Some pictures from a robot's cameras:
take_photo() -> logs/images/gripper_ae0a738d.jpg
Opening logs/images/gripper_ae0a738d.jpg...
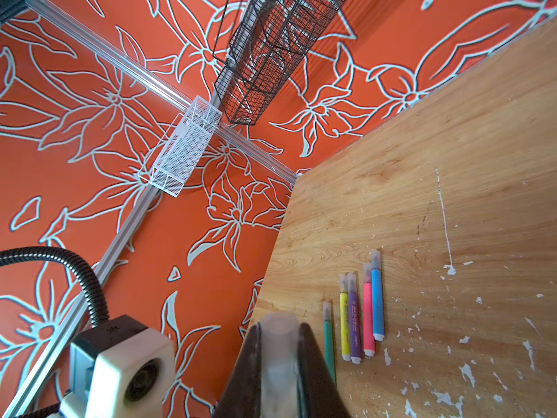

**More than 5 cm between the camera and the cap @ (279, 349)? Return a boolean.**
true

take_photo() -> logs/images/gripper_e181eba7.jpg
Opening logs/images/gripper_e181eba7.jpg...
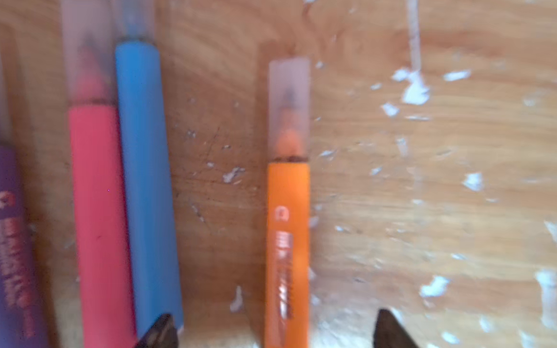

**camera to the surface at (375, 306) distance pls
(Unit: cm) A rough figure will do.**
14

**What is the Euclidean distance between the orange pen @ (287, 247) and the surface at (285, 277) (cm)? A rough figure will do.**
1

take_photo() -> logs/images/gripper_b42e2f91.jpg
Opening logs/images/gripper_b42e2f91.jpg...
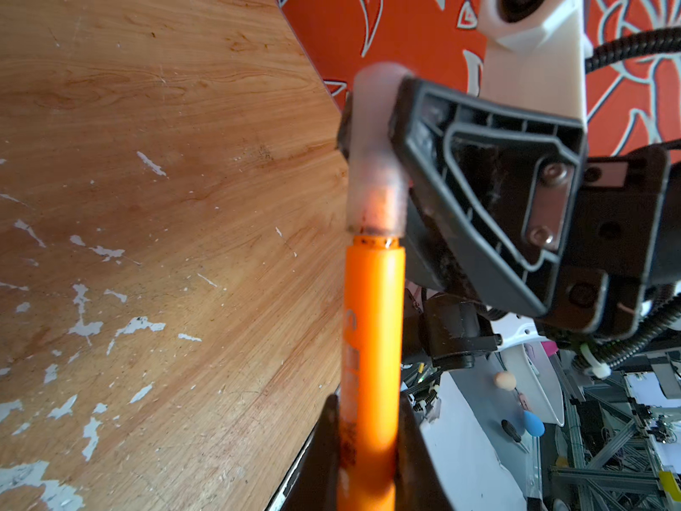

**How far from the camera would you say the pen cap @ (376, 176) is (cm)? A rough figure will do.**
7

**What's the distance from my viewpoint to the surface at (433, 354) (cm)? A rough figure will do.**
34

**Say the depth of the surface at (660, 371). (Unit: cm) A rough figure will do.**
33

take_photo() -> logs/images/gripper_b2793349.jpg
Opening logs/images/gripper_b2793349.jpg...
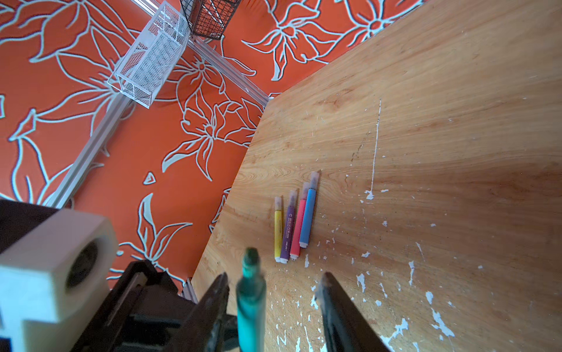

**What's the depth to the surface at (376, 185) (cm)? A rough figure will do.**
28

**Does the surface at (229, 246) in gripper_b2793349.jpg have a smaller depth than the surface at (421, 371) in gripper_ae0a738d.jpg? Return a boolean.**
false

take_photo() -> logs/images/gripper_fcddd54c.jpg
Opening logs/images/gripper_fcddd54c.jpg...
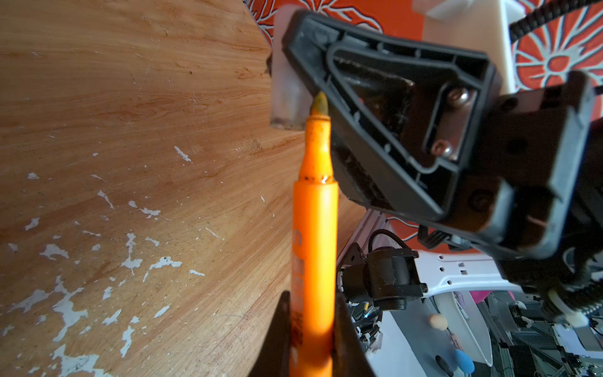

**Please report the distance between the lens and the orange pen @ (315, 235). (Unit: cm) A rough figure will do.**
7

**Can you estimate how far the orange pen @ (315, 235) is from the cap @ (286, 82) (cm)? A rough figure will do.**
5

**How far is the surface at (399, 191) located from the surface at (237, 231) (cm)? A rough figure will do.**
28

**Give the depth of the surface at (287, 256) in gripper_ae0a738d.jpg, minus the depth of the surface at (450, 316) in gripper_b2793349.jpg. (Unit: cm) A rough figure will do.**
53

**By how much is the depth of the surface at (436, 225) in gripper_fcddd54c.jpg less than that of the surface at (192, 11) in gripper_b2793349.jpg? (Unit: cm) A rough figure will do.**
52

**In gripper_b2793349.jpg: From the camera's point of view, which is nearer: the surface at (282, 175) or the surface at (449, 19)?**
surface at (449, 19)

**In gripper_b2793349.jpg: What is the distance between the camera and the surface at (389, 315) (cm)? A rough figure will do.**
21

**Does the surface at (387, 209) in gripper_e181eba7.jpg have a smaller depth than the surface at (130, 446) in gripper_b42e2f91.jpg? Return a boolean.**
true

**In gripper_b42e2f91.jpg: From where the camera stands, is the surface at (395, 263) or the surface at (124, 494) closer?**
surface at (395, 263)

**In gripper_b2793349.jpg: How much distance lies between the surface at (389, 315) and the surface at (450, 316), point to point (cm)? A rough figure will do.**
5

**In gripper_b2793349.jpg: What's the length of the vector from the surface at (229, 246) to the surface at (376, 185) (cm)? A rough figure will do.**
43

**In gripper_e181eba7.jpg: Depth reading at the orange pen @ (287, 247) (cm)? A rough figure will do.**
12

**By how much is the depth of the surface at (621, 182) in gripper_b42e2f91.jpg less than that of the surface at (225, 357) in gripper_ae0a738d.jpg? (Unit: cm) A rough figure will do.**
62

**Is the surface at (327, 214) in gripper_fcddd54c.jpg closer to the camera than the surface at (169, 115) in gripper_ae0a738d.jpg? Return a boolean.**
true

